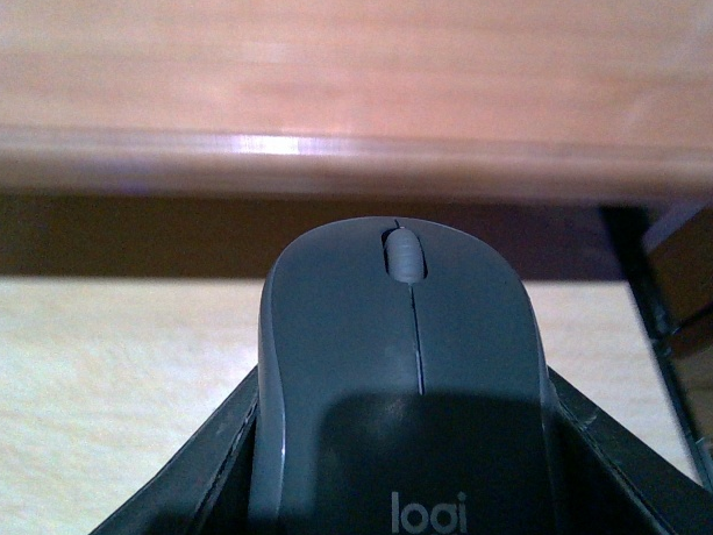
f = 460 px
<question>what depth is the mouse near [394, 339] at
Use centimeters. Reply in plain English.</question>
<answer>The distance between the lens and the mouse near [394, 339] is 8.1 cm.</answer>
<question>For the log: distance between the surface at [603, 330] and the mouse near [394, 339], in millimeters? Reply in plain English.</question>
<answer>Measured in 3D, the distance from the surface at [603, 330] to the mouse near [394, 339] is 160 mm.</answer>
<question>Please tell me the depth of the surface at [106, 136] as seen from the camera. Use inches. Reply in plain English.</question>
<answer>In this image, the depth of the surface at [106, 136] is roughly 5.3 in.</answer>
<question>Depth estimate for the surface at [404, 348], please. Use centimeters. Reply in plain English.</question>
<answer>The surface at [404, 348] lies at roughly 8.0 cm from the camera.</answer>
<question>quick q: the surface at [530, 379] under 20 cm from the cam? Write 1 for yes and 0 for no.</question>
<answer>1</answer>
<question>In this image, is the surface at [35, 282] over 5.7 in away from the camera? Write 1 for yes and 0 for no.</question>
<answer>1</answer>
